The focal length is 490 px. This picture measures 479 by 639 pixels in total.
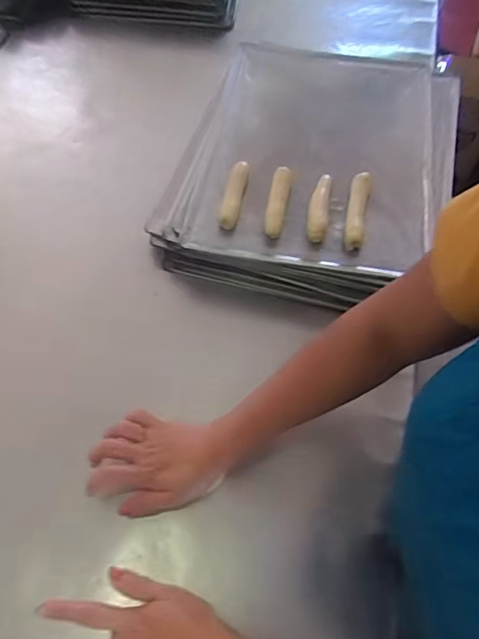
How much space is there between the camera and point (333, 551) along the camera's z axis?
524 mm

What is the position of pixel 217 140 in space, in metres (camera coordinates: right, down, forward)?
(-0.032, -0.268, 0.735)

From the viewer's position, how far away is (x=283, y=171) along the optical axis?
2.272ft

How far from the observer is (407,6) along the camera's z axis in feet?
3.50

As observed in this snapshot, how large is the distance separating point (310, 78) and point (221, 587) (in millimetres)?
753

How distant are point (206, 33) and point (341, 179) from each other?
53.4 cm

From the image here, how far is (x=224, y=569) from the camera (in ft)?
1.70

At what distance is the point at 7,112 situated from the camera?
2.883ft

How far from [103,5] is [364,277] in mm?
818

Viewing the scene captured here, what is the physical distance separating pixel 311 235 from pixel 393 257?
11.0cm

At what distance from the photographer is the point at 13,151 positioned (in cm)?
81.0

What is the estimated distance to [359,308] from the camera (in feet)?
1.49

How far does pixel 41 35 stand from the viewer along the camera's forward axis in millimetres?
982

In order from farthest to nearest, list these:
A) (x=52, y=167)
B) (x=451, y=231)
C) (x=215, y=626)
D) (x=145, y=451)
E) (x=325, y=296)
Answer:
1. (x=52, y=167)
2. (x=325, y=296)
3. (x=145, y=451)
4. (x=215, y=626)
5. (x=451, y=231)

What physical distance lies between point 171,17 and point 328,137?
1.679ft

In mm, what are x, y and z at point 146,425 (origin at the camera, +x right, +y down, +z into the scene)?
(-105, 119, 554)

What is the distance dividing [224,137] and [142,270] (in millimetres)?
237

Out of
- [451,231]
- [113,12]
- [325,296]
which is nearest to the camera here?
[451,231]

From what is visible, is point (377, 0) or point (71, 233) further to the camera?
point (377, 0)

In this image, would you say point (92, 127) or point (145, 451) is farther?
point (92, 127)

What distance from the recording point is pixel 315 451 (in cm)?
58.2

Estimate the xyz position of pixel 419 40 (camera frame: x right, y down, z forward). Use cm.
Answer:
(36.9, -57.3, 100.7)

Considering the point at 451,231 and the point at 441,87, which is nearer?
the point at 451,231
